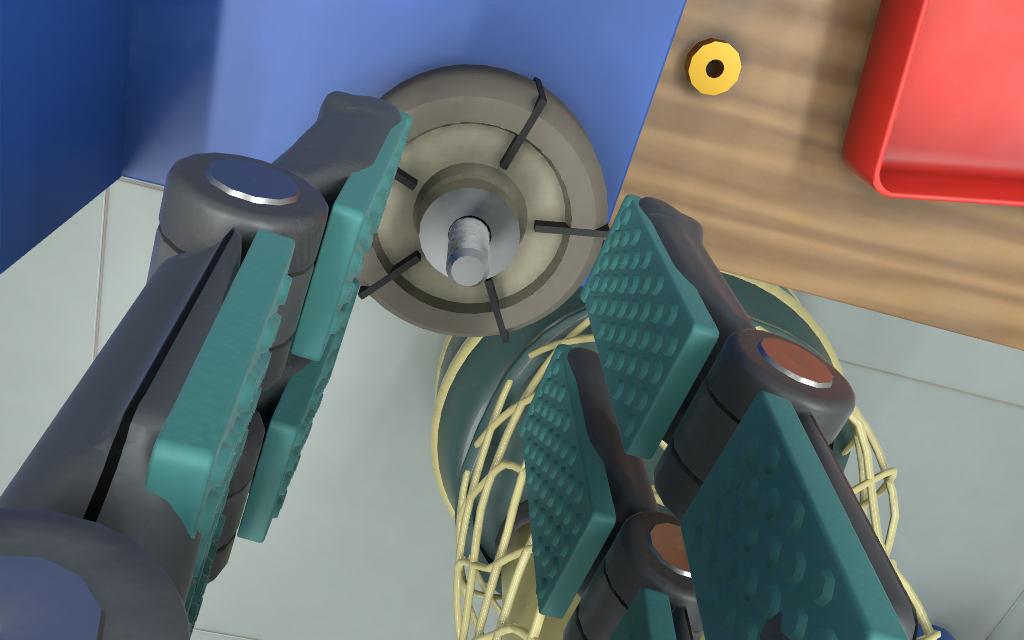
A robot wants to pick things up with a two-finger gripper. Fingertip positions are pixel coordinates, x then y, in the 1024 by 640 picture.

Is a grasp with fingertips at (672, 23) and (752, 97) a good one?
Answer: Yes

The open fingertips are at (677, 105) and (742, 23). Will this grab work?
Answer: Yes

